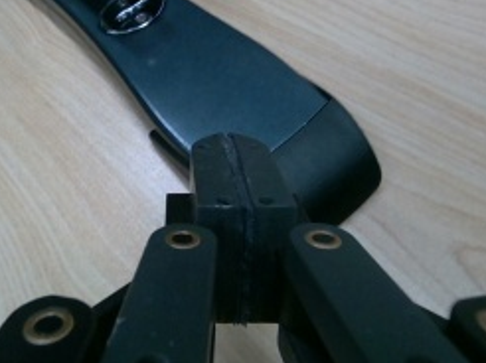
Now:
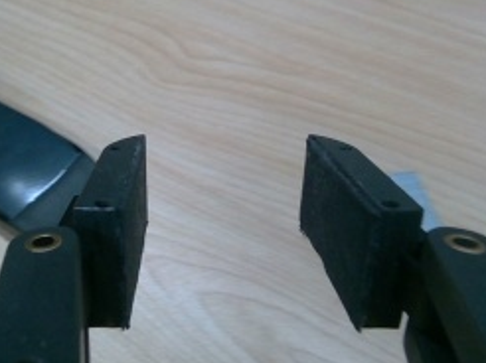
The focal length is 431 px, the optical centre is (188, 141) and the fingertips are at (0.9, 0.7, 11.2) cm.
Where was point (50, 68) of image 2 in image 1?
out of view
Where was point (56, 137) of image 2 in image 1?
[291, 71]
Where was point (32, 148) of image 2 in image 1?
[254, 81]
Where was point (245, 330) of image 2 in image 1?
out of view
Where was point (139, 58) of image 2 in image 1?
out of view
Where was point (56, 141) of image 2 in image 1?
[291, 76]
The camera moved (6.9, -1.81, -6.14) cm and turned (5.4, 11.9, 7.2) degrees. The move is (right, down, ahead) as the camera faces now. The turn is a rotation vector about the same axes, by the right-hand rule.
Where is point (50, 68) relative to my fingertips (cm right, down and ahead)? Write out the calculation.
Match in image 1: out of view, so can't triangulate
Depth by eye ≈ 26.5 cm
Right of the camera = (x − centre x) × depth ÷ focal length = (50 − 188) × 26.5 ÷ 431 = -8.5 cm
Down from the camera = (y − centre y) × depth ÷ focal length = (68 − 141) × 26.5 ÷ 431 = -4.5 cm
Offset = (right, down, depth) − fingertips = (-8.5, -4.5, 26.5) − (0.9, 0.7, 11.2) = (-9.4, -5.2, 15.3) cm
Between the fingers? no
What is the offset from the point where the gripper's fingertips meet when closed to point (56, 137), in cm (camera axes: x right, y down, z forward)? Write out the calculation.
Match in image 1: (291, 71)
Lens distortion: small
Without the rotation = (291, 71) rotated by (-5.4, -11.9, -7.2) degrees = (192, 107)
Parallax in x = 192 − 56 = 136 px
Pixels from centre = 192 − 188 = 4 px
Depth = (focal length × move right − pixels from centre × move ahead) ÷ parallax = (431 × 6.9 − 4 × (-6.14)) ÷ 136 = (2973.9 − (-24.56)) ÷ 136 = 2998.46 ÷ 136 = 22.0 cm
Right of the camera = (x − centre x) × depth ÷ focal length = (56 − 188) × 22.0 ÷ 431 = -6.7 cm
Down from the camera = (y − centre y) × depth ÷ focal length = (137 − 141) × 22.0 ÷ 431 = -0.2 cm
Offset = (right, down, depth) − fingertips = (-6.7, -0.2, 22.0) − (0.9, 0.7, 11.2) = (-7.6, -0.9, 10.8) cm
Between the fingers? no
